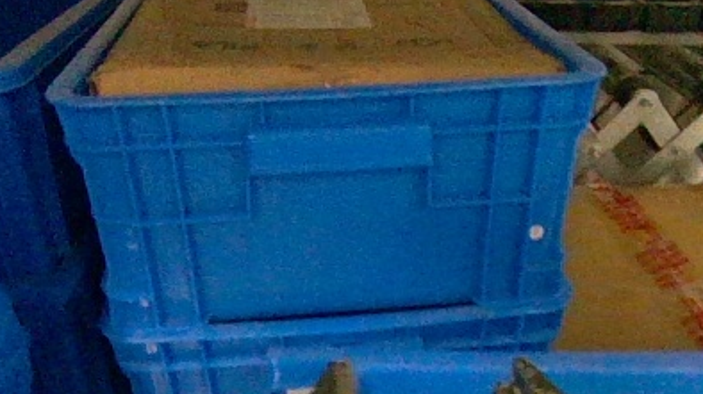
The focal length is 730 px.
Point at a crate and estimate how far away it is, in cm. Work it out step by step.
Position in the image: (389, 197)
Edges: (75, 153), (584, 126)
Span in the image = √((584 − 75)² + (153 − 126)²) = 510 px
Actual span ≈ 30.6 cm
Depth = focal length × actual span / span in the image = 730 × 30.6 / 510 = 43.8 cm
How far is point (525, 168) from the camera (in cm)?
46.1
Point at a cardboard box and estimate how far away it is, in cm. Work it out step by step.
Position in the image: (227, 25)
Edges: (127, 27), (500, 17)
Span in the image = √((500 − 127)² + (27 − 17)²) = 373 px
Actual span ≈ 29.3 cm
Depth = focal length × actual span / span in the image = 730 × 29.3 / 373 = 57.3 cm
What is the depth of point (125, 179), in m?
0.424
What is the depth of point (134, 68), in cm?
43.2
